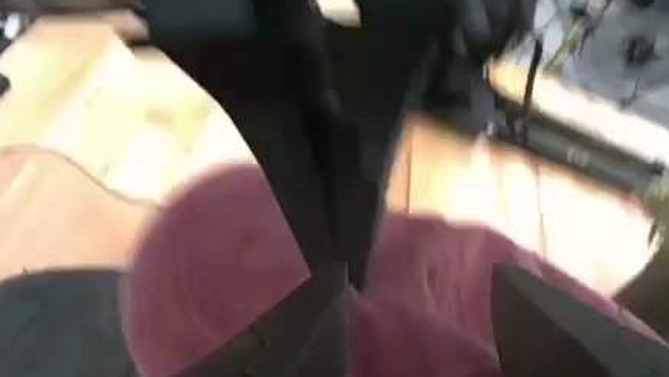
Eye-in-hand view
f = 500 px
What's the camera's distance to the surface at column 16, row 224? Measure in inches.
Estimated at 12.6 inches.

Tell me how far into the scene the surface at column 371, row 105 sits, measured from the camera. Measure in inches.
It's roughly 4.2 inches from the lens.

I want the one farther from the camera, the surface at column 243, row 294 or the surface at column 30, row 33.
It would be the surface at column 30, row 33.

Estimate how far from the lens the surface at column 8, row 303 is. Measure in inches.
The surface at column 8, row 303 sits about 9.3 inches away.

Please report the distance between the lens and the surface at column 68, row 320. Measure in inches.
That's 9.4 inches.

